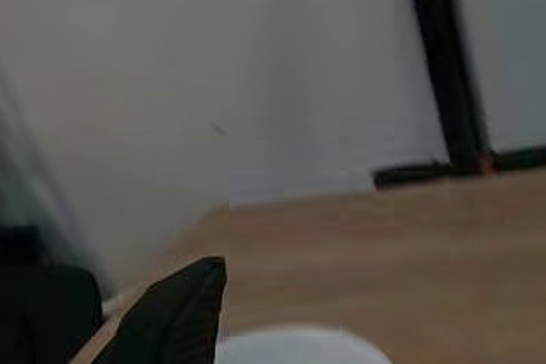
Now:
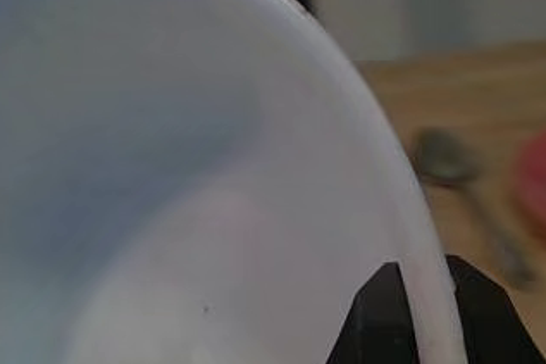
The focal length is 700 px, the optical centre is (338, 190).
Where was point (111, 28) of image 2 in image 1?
out of view
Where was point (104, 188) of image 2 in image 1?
out of view
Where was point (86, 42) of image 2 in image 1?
out of view
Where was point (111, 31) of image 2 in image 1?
out of view
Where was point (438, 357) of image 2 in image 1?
out of view
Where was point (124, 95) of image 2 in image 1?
out of view
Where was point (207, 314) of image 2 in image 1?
out of view
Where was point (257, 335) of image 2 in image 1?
out of view
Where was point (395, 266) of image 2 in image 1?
on the gripper
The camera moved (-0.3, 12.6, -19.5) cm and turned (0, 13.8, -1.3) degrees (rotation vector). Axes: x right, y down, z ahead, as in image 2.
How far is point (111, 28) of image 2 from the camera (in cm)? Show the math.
Match in image 1: out of view, so can't triangulate
Estimated depth ≈ 12.0 cm
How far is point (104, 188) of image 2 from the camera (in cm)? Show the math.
Match in image 1: out of view, so can't triangulate
Estimated depth ≈ 14.4 cm
